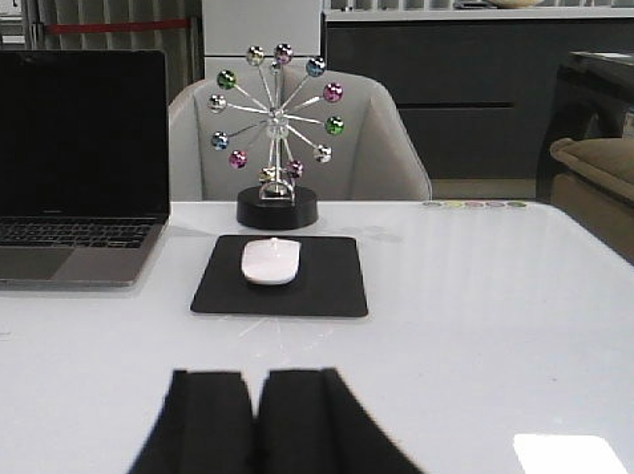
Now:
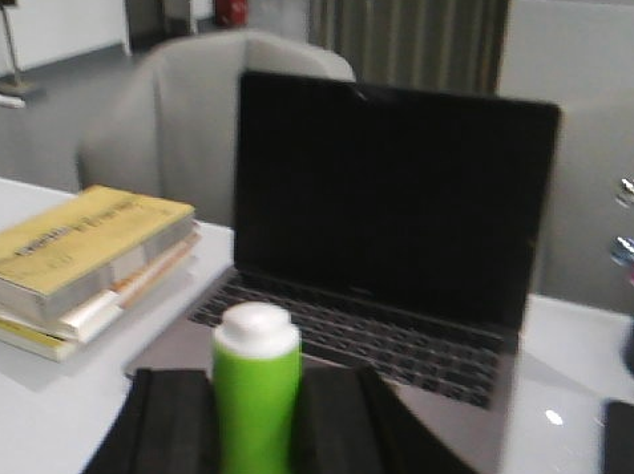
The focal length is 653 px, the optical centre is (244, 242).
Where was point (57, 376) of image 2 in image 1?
out of view
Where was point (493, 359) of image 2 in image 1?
[147, 227]
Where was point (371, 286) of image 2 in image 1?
[59, 205]
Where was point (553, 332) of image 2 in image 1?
[194, 215]
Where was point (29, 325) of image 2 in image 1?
out of view
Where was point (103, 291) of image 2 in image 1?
out of view
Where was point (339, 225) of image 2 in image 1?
[25, 160]
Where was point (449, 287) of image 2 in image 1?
[115, 192]
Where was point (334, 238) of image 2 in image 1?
[23, 172]
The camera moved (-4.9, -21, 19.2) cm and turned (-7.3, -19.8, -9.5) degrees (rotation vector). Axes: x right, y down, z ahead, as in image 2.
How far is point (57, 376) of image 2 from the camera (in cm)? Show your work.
Same point in image 1: out of view, so can't triangulate
Estimated depth ≈ 56.2 cm
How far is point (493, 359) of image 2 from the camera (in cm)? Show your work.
Same point in image 1: (147, 227)
Lens distortion: small
Corrected for the turn = (147, 227) rotated by (7.3, 19.8, 9.5) degrees = (386, 145)
Parallax in y = 145 - 359 = -214 px
Pixels from centre = 145 - 242 = -97 px
Depth = (focal length · move down - pixels from centre · move ahead) / parallax = (653 · (-21) - (-97) · 19.2) / (-214) = (-13713 - (-1862.4)) / (-214) = -11850.6 / (-214) = 55.4 cm
